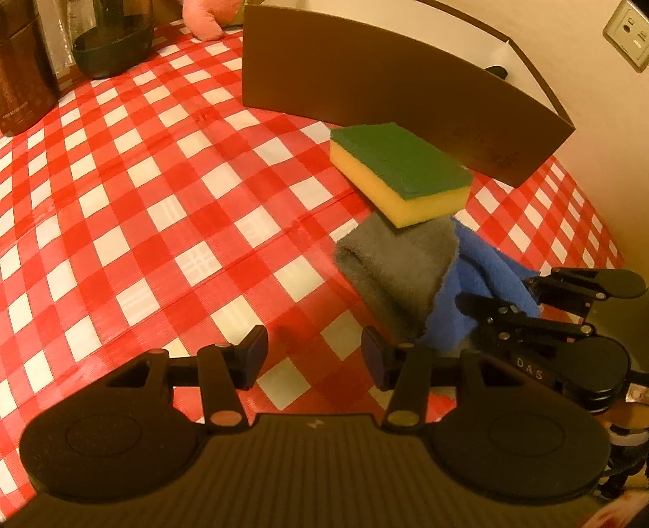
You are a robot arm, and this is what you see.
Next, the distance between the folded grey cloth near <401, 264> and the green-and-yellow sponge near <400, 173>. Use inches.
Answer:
They're about 2.5 in apart.
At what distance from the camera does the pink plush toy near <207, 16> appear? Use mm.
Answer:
306 mm, roughly.
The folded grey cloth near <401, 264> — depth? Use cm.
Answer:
Looks like 20.1 cm.
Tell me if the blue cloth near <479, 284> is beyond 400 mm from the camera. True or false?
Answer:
False
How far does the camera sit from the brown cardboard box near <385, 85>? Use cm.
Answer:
It's 23.5 cm away.
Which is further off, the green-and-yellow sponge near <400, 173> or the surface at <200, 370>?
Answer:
The farther one is the green-and-yellow sponge near <400, 173>.
